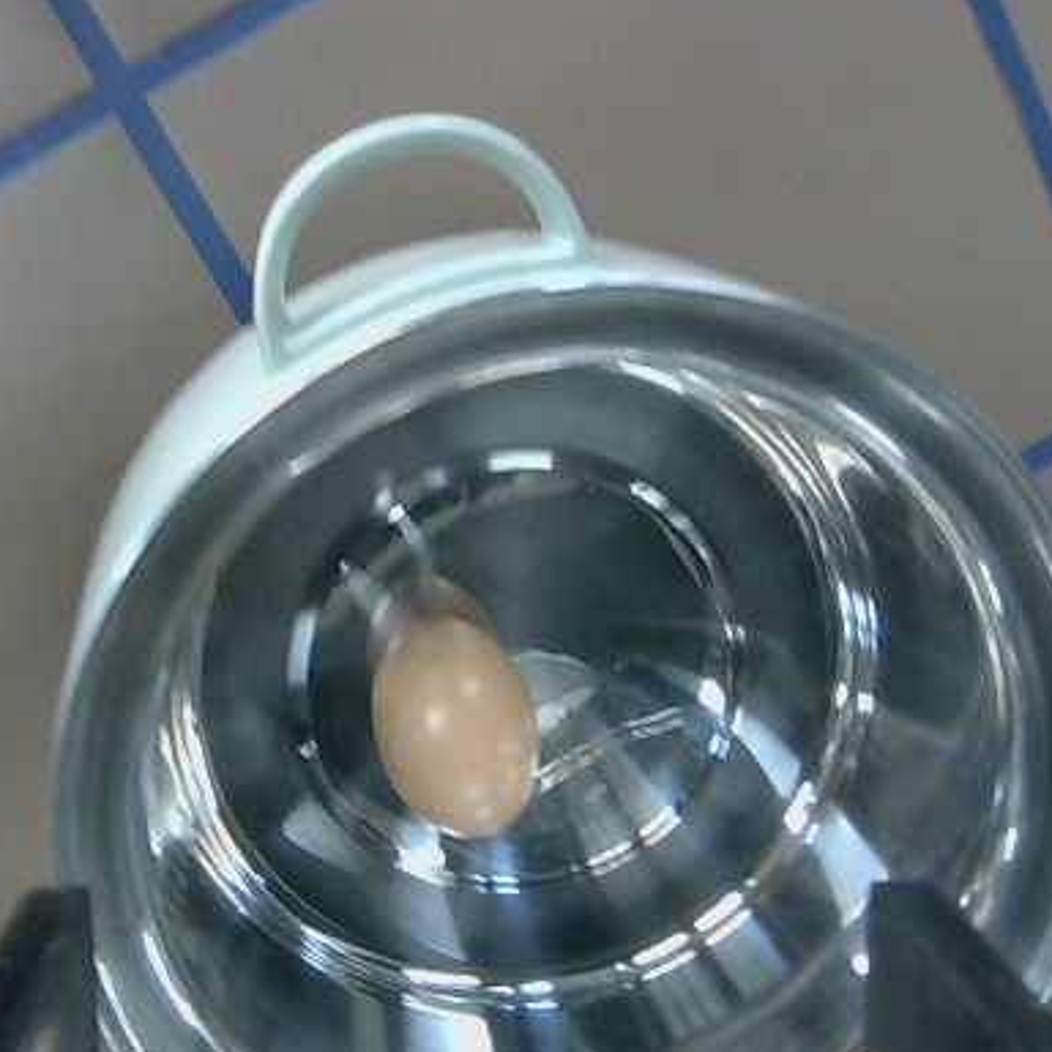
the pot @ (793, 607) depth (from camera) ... 14.1 in
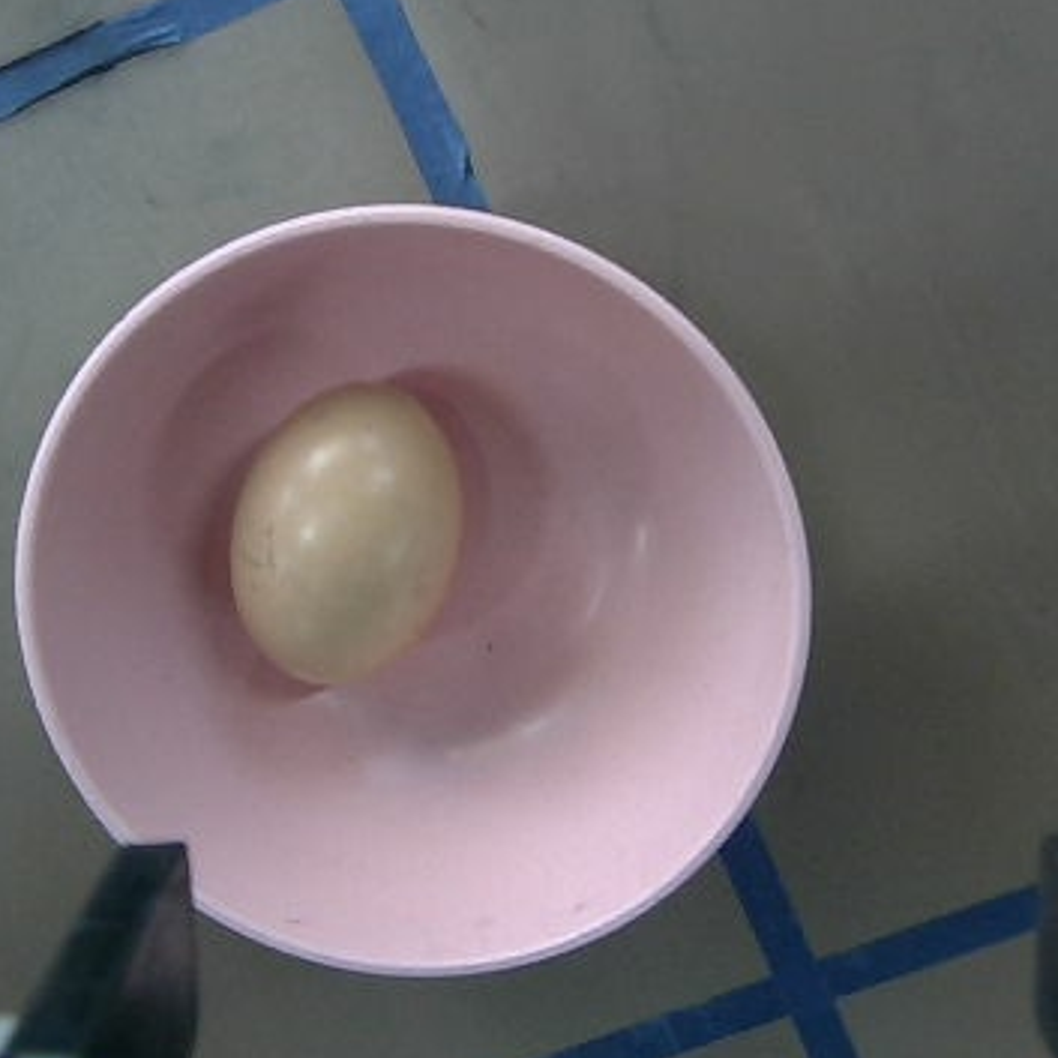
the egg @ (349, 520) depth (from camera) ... 10.0 in
